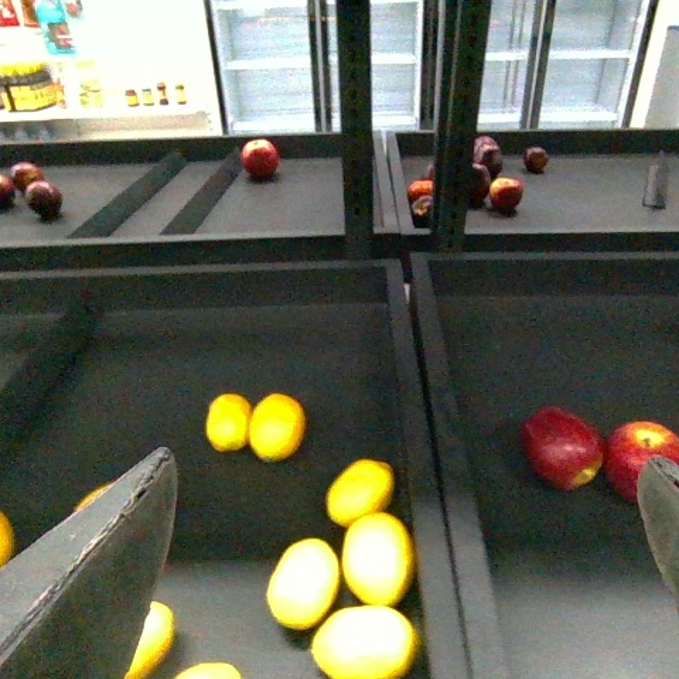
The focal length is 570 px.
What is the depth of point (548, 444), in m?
0.599
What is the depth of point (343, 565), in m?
0.537
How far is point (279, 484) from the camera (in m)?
0.648
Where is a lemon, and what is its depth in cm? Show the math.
Position in the image: (302, 580)
Endpoints: (283, 624), (327, 543)
Apparent span = sqrt((327 - 283)**2 + (624 - 543)**2) = 92 px
Actual span ~ 7.9 cm
Distance = focal length * actual span / apparent span = 570 * 7.9 / 92 = 48.9 cm
